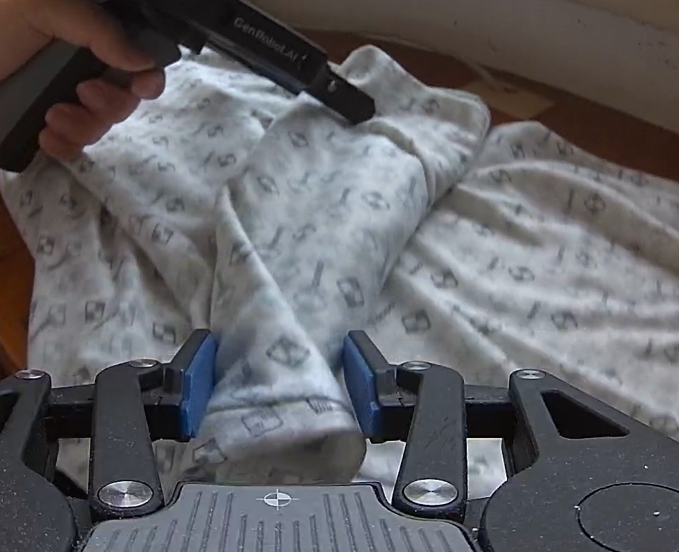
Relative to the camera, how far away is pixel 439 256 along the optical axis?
8.99 inches

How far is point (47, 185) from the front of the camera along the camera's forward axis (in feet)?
0.81

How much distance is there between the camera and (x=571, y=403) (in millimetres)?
86

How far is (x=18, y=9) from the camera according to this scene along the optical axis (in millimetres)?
202

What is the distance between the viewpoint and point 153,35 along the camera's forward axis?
0.22 meters

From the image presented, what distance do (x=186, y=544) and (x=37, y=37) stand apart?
0.26m

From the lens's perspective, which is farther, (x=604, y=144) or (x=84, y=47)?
(x=604, y=144)

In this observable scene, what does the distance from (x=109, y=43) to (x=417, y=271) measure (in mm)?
179

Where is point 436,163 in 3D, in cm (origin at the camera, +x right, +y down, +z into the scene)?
(4.8, -5.4, 25.0)

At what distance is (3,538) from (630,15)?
42.1 cm

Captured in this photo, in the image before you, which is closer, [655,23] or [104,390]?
[104,390]

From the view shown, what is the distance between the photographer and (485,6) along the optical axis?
16.09 inches

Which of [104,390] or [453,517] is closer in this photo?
[453,517]

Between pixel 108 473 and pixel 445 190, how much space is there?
22.4 cm

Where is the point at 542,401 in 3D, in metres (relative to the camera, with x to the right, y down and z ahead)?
(0.036, 0.022, 0.085)

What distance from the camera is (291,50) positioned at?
22.6 cm

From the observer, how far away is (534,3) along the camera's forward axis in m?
0.35
